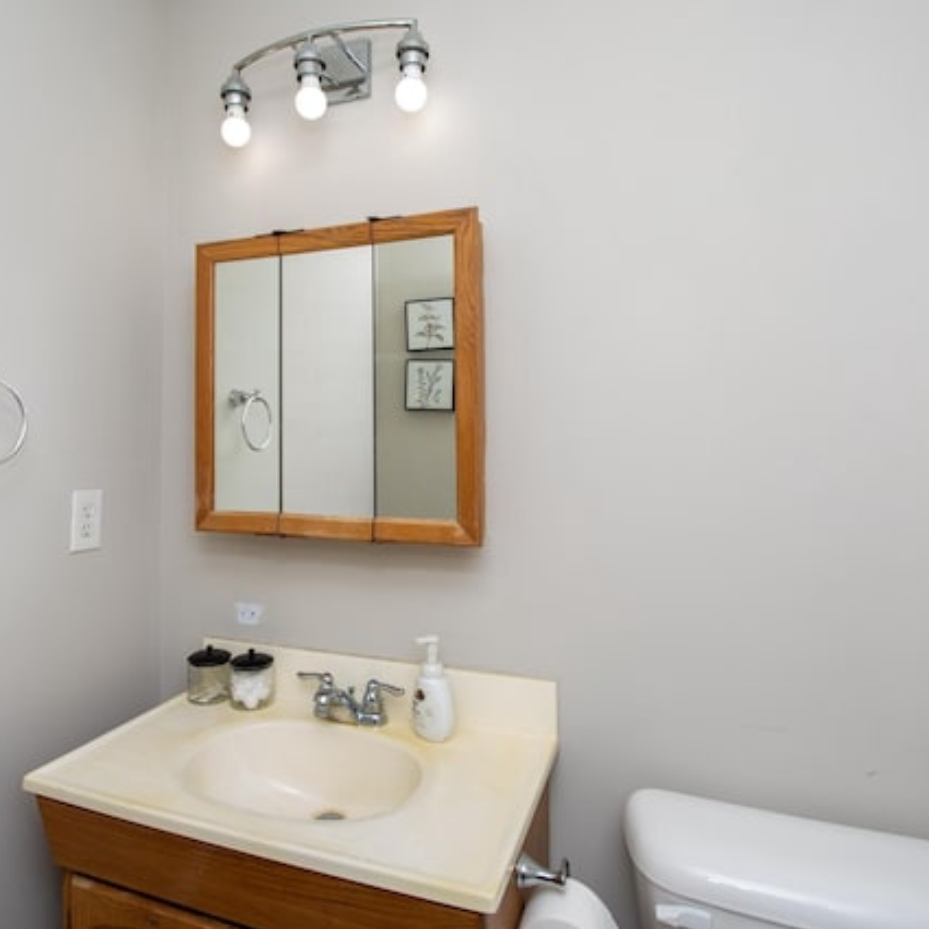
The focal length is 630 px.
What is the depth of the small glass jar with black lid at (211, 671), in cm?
138.4
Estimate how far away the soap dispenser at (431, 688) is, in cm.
119.4
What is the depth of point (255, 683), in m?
1.355
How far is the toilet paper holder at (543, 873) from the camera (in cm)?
89.9
